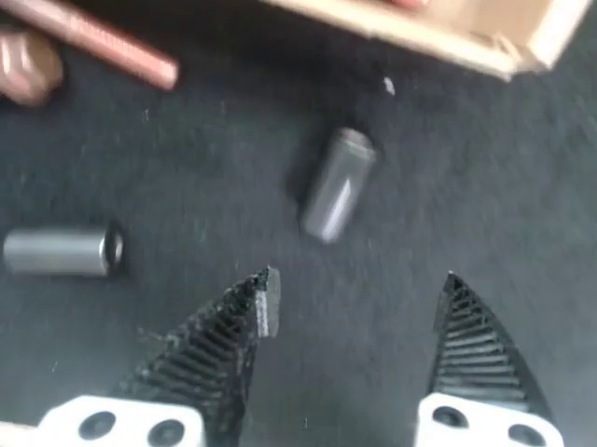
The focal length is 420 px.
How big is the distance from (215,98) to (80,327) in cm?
13.1

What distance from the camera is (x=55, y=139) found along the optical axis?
0.513 ft

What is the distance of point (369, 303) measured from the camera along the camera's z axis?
181 millimetres

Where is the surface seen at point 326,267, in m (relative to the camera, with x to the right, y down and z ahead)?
(0.013, 0.021, 0.174)

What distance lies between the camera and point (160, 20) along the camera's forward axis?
0.13 meters

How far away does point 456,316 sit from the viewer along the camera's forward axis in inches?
4.13

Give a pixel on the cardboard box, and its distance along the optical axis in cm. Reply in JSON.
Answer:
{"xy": [438, 42], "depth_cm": 9.4}

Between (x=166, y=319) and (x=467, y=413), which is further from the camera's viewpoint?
(x=166, y=319)

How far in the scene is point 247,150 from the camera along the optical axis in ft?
0.50

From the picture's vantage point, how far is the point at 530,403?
0.08 meters

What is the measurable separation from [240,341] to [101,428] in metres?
0.04

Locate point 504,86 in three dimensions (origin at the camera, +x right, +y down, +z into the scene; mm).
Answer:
(67, -42, 135)

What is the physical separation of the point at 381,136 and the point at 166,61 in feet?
0.24

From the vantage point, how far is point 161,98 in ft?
0.48

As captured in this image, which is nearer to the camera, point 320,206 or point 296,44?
point 296,44

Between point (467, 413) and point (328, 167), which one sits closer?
point (467, 413)

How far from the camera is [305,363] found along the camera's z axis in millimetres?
201

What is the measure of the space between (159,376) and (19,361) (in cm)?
17.3
